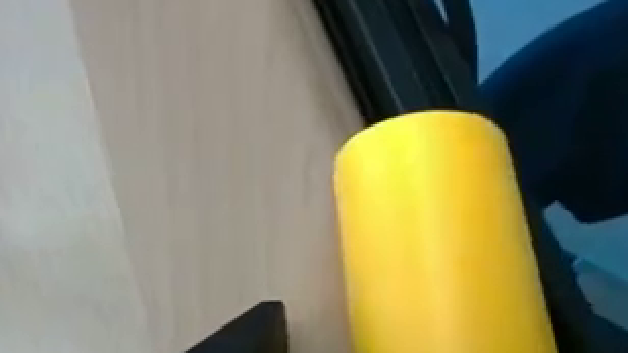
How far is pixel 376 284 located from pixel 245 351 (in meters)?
0.024

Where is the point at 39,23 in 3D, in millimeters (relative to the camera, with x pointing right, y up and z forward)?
(-55, 30, 135)

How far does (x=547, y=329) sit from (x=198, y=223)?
0.062 metres

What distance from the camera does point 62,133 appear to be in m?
0.125

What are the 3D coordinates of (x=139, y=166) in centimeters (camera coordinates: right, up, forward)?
(-3.2, 0.2, 12.4)

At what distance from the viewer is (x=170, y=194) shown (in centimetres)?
12.2

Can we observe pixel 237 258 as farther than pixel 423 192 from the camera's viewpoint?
Yes

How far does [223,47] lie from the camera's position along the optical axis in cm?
13.9

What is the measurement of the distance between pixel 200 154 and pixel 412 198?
4.7cm

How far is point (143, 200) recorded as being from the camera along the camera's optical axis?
121 millimetres

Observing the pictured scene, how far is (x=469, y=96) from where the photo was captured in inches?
5.24

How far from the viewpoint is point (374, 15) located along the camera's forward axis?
14.0cm

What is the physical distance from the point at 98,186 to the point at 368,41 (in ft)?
0.197

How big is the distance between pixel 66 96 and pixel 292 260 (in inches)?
2.11

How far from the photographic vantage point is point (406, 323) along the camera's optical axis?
0.299 feet

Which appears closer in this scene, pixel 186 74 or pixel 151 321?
pixel 151 321

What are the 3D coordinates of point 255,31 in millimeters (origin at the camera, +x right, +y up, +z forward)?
(-12, 30, 143)

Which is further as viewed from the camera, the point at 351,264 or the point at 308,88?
the point at 308,88

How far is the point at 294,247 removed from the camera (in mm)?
121

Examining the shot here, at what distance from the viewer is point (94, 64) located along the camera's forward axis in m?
0.133

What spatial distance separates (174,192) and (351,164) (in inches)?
1.38
